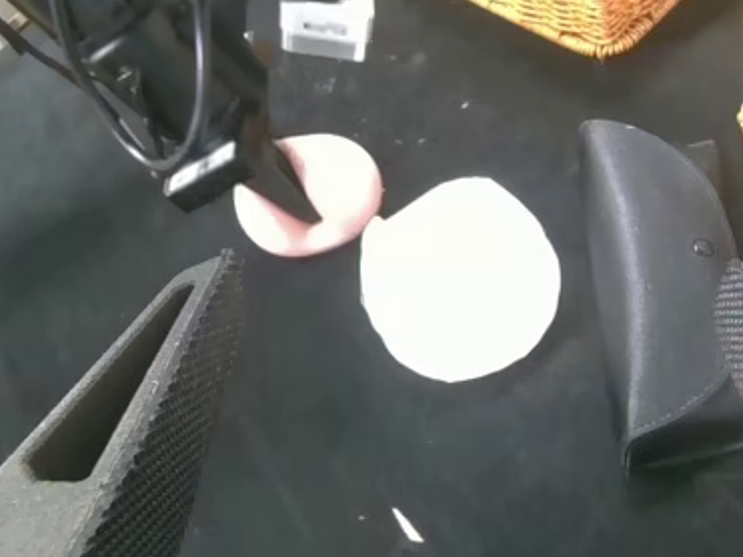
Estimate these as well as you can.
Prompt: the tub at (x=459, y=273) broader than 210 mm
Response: no

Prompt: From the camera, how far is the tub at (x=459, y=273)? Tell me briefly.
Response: It's 331 mm away.

